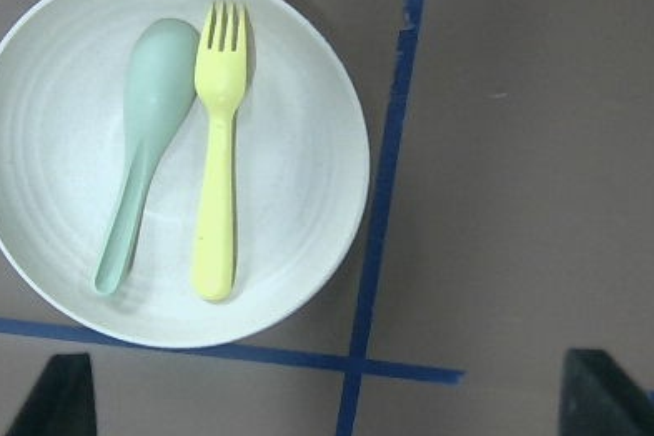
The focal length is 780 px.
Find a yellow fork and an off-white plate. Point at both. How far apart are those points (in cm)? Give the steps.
Yellow fork: pixel (220, 70), depth ≈ 38.0 cm
Off-white plate: pixel (47, 115), depth ≈ 40.4 cm
Offset in the image plane ≈ 9.3 cm
Depth offset = 40.4 − 38.0 = 2.4 cm
Total distance = √(offset in the image plane² + depth offset²) = √(9.3² + 2.4²) = 9.6 cm
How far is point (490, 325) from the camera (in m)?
0.439
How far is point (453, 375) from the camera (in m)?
0.450
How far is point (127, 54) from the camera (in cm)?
39.5
